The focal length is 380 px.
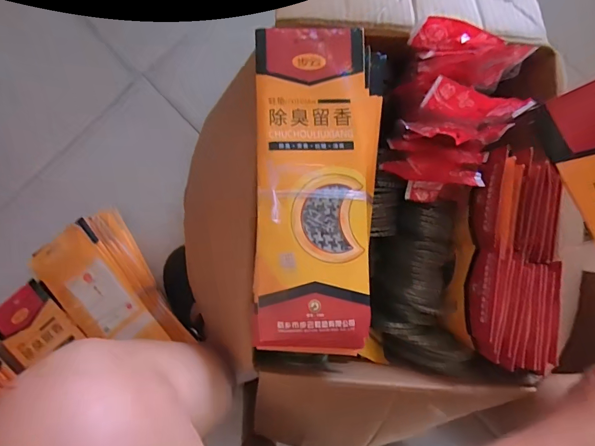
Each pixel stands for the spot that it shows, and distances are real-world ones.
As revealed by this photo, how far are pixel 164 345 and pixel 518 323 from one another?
1.152 feet

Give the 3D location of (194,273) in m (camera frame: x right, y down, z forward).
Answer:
(-0.142, 0.069, 0.515)

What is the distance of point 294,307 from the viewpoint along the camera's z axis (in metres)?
0.360

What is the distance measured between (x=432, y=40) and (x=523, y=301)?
0.284 m

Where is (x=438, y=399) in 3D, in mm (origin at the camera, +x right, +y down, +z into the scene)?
(150, 189, 419)

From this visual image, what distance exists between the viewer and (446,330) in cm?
47.4

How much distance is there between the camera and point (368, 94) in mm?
386

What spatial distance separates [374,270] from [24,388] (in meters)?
0.381

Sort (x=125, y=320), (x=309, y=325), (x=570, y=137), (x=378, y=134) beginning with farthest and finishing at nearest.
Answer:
(x=125, y=320)
(x=378, y=134)
(x=309, y=325)
(x=570, y=137)

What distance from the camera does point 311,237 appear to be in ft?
1.196

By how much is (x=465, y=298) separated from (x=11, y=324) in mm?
675

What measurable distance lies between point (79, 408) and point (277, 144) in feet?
0.854

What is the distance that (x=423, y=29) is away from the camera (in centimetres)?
39.6

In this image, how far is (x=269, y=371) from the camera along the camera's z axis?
396 millimetres

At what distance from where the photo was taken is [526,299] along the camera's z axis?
1.326 ft

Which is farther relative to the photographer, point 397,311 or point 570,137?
point 397,311

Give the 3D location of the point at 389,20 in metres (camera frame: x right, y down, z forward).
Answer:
(0.096, -0.212, 0.408)

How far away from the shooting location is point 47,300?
23.55 inches

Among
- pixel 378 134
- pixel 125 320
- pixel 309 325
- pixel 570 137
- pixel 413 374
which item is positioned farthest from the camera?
pixel 125 320

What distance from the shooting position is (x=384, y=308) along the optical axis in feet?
1.587

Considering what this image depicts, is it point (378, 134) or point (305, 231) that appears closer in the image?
point (305, 231)

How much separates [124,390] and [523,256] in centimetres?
39.1

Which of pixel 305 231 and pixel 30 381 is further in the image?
pixel 305 231
